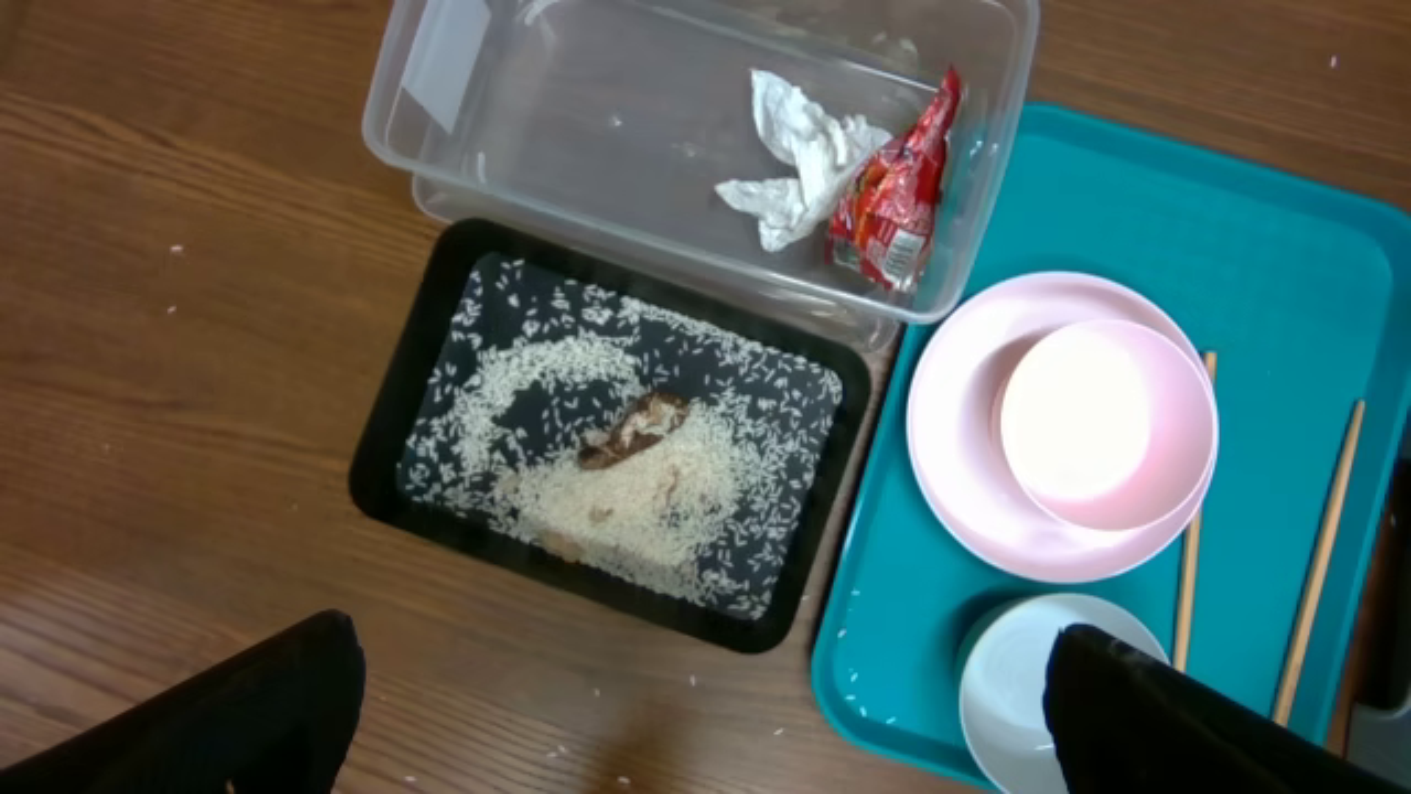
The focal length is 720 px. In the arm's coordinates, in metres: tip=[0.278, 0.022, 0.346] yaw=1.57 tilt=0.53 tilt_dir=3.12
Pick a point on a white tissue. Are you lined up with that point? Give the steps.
White tissue: pixel (816, 144)
Spot straight below the gripper: (699, 498)
Gap right in the picture ~ 0.068 m
Gap up in the picture ~ 0.215 m
Picture right, in the arm's axes = (cos(yaw), sin(yaw)) = (cos(1.57), sin(1.57)) = (0.001, 1.000)
Picture up, in the arm's axes = (-sin(yaw), cos(yaw)) = (-1.000, 0.001)
Move = gap right * picture right + gap up * picture up = 0.068 * (0.001, 1.000) + 0.215 * (-1.000, 0.001) = (-0.215, 0.068) m
New position = tip + move = (0.278, 0.022) + (-0.215, 0.068) = (0.063, 0.090) m
Length of the move = sqrt((-0.215)**2 + 0.068**2) = 0.225 m
Lined up (within 0.02 m)? 0.225 >= 0.02, so no
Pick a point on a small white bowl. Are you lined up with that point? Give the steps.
Small white bowl: pixel (1110, 426)
Spot straight below the gripper: (699, 498)
Gap right in the picture ~ 0.237 m
Gap up in the picture ~ 0.046 m
Picture right, in the arm's axes = (cos(yaw), sin(yaw)) = (cos(1.57), sin(1.57)) = (0.001, 1.000)
Picture up, in the arm's axes = (-sin(yaw), cos(yaw)) = (-1.000, 0.001)
Move = gap right * picture right + gap up * picture up = 0.237 * (0.001, 1.000) + 0.046 * (-1.000, 0.001) = (-0.046, 0.237) m
New position = tip + move = (0.278, 0.022) + (-0.046, 0.237) = (0.232, 0.259) m
Length of the move = sqrt((-0.046)**2 + 0.237**2) = 0.241 m
Lined up (within 0.02 m)? 0.241 >= 0.02, so no
